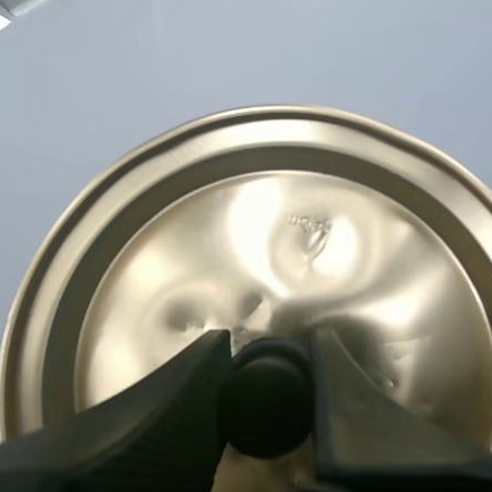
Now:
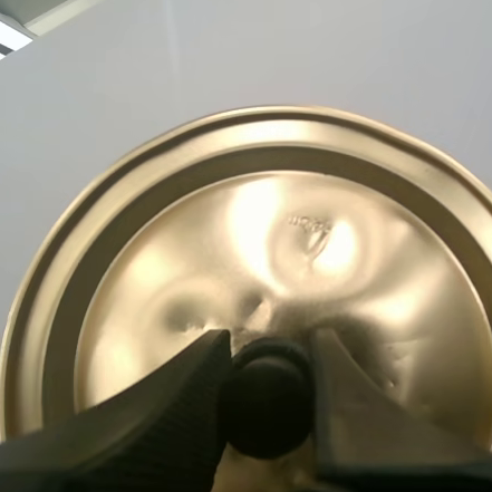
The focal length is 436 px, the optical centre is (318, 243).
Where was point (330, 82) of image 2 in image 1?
[320, 67]
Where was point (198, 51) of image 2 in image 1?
[184, 36]
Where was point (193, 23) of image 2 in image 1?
[179, 7]
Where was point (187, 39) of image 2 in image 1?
[174, 23]
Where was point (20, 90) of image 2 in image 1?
[1, 76]
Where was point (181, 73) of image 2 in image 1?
[167, 58]
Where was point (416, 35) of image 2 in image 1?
[407, 20]
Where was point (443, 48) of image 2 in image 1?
[434, 34]
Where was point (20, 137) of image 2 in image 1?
[2, 124]
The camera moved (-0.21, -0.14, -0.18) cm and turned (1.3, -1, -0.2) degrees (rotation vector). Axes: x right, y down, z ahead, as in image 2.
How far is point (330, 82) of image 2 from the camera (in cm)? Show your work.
In image 1: (320, 67)
Lens distortion: small
With the camera's turn undone = (320, 67) rotated by (-1.3, 1, 0.2) degrees = (328, 78)
Parallax in y = 78 - 82 = -4 px, too small to triangulate
Depth: about 29.8 cm
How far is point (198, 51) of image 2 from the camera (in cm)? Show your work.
In image 1: (184, 36)
Lens distortion: small
With the camera's turn undone = (184, 36) rotated by (-1.3, 1, 0.2) degrees = (194, 49)
Parallax in x = 194 - 198 = -4 px, too small to triangulate
Depth: about 30.2 cm
